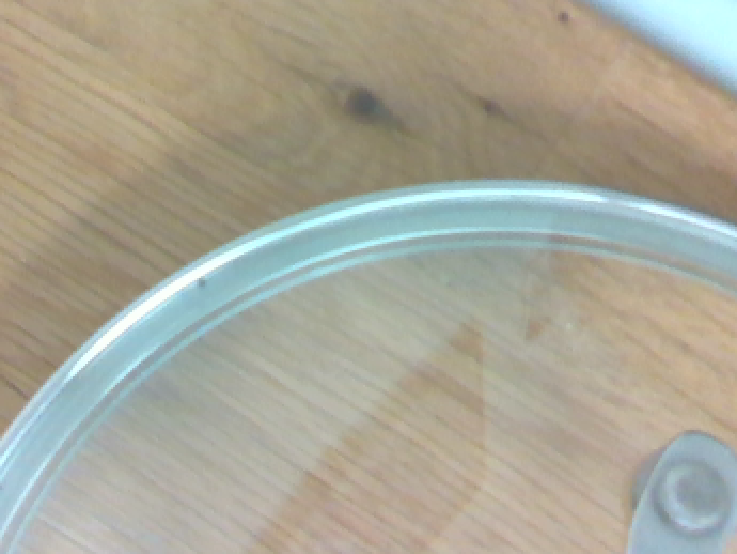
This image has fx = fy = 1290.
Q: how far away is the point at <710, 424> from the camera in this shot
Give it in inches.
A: Maybe 8in.
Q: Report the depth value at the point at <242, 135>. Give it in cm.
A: Somewhere near 20cm.
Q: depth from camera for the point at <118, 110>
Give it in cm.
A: Around 20cm.
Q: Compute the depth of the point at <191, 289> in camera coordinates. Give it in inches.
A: It's about 7in away.
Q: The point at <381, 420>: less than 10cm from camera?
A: No.
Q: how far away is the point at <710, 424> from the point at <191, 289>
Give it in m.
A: Around 0.08m.
